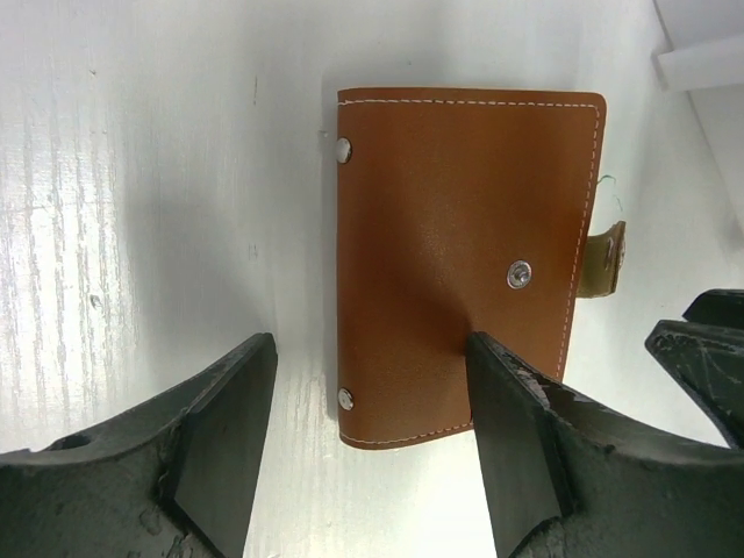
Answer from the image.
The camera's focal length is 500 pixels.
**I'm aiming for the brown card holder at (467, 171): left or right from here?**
right

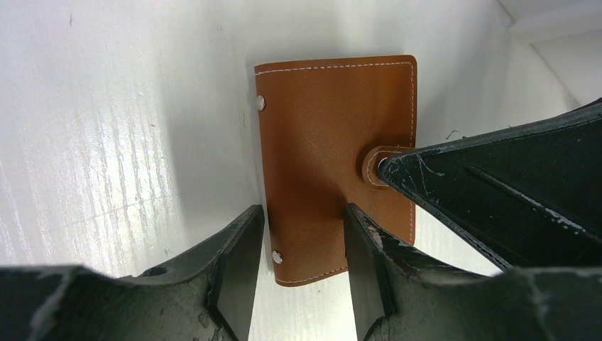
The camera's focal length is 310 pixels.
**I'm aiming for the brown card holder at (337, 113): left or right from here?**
right

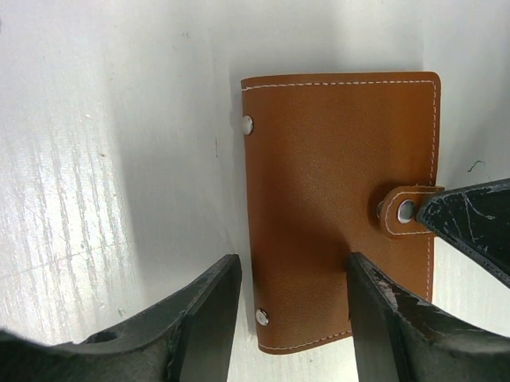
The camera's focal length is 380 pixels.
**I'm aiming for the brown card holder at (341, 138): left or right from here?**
right

